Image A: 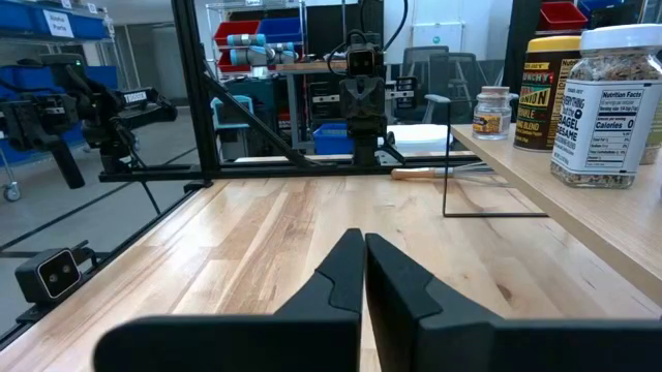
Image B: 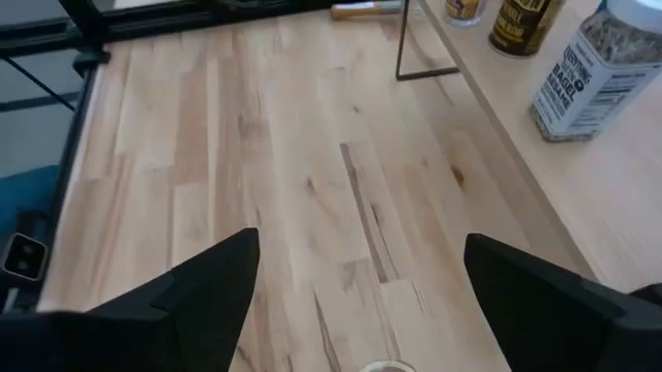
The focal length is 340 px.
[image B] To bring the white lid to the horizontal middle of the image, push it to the left.
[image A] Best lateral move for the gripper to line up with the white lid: right.
